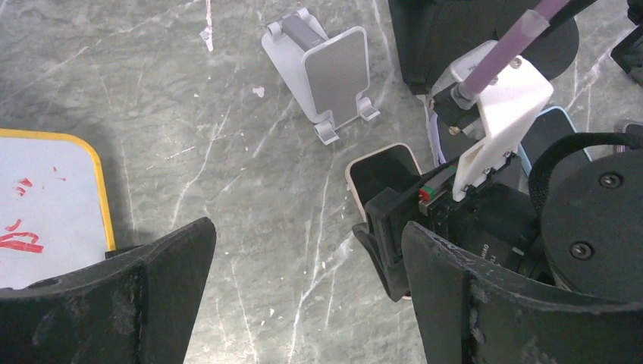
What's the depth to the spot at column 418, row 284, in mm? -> 122
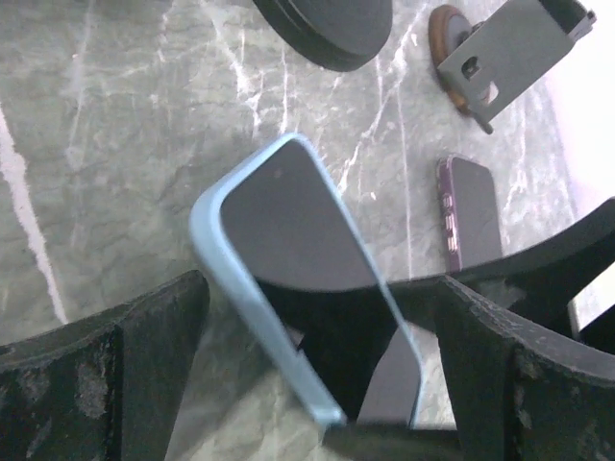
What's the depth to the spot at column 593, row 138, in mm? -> 554
